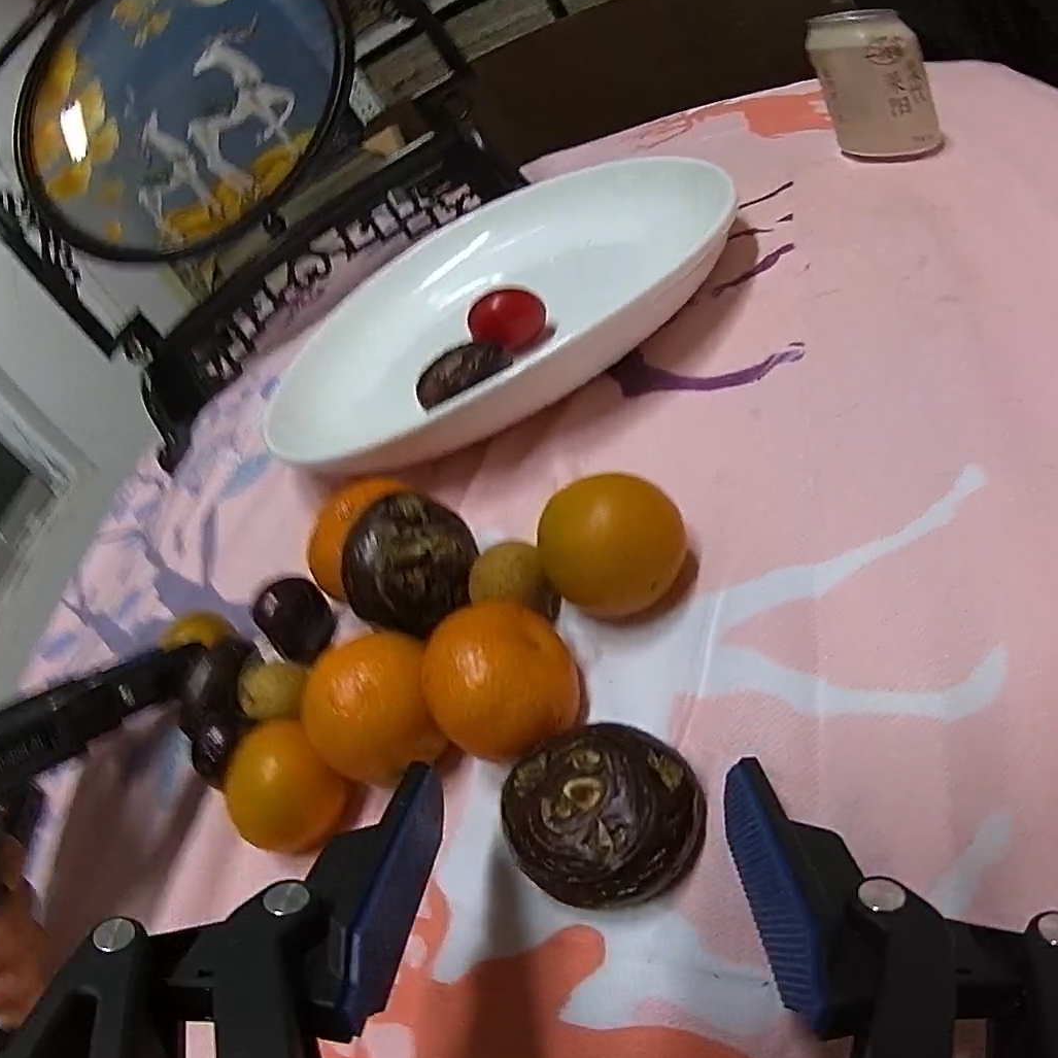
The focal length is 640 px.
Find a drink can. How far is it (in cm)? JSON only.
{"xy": [891, 110], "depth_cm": 22.8}
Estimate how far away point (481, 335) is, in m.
0.24
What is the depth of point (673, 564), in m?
0.15
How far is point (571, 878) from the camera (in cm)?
11.2
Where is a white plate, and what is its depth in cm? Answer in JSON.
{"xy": [616, 245], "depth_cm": 29.3}
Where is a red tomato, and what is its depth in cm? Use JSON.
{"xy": [507, 315], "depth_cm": 24.0}
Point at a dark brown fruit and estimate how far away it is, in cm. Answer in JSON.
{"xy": [605, 808], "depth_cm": 11.6}
